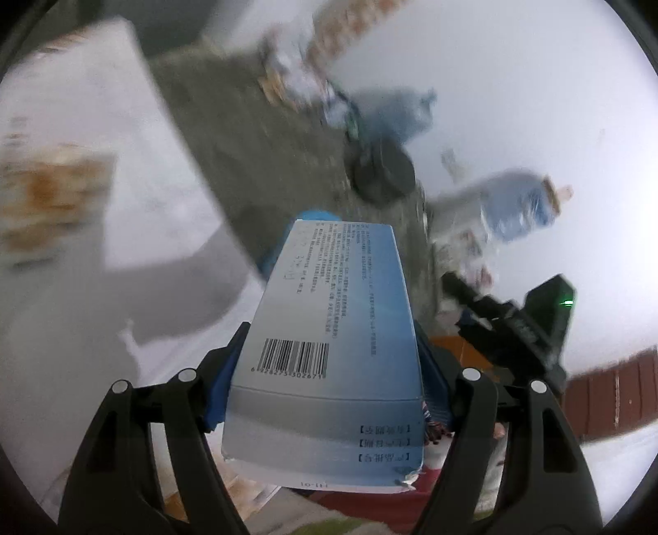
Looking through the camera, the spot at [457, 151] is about forty-seven inches away.
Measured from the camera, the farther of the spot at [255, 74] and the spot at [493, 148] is the spot at [493, 148].
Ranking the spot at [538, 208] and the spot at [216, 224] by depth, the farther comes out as the spot at [538, 208].
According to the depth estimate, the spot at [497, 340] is nine inches from the camera.
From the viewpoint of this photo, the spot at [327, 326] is four inches away.
